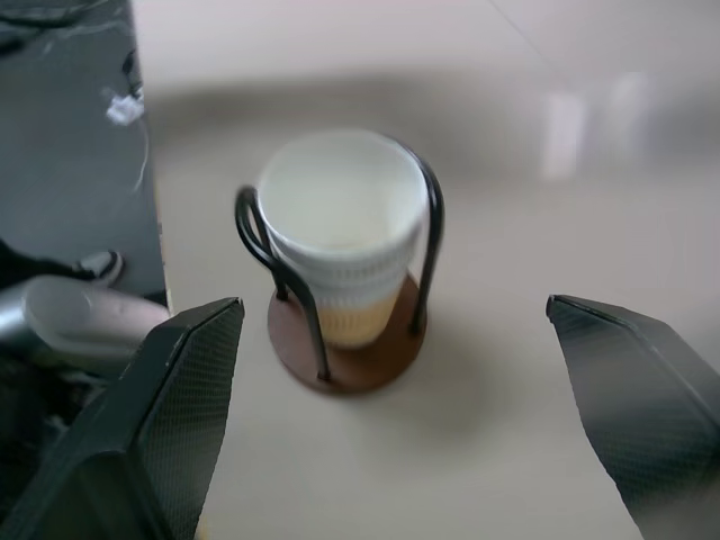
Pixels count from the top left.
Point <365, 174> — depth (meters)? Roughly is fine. roughly 0.19 meters
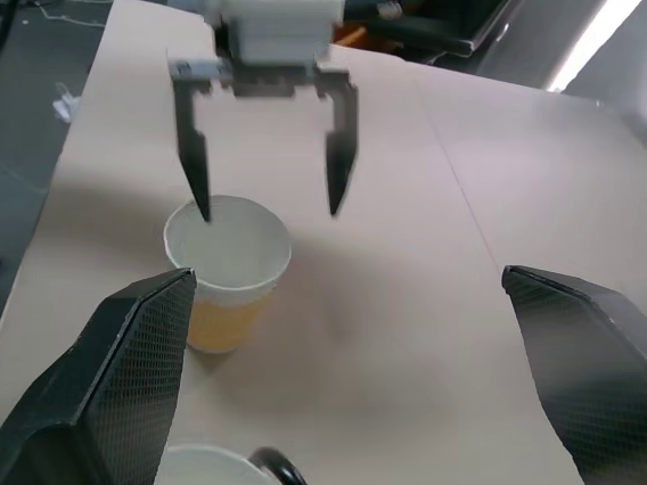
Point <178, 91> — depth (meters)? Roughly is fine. roughly 0.21 meters
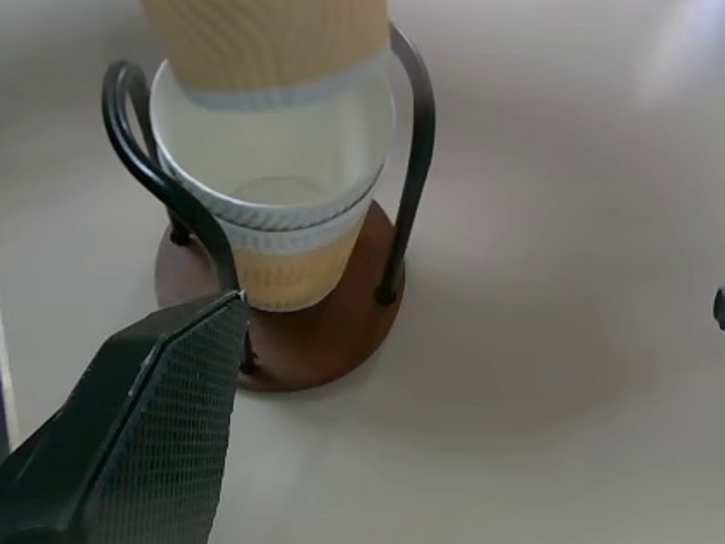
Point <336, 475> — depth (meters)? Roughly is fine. roughly 0.26 meters
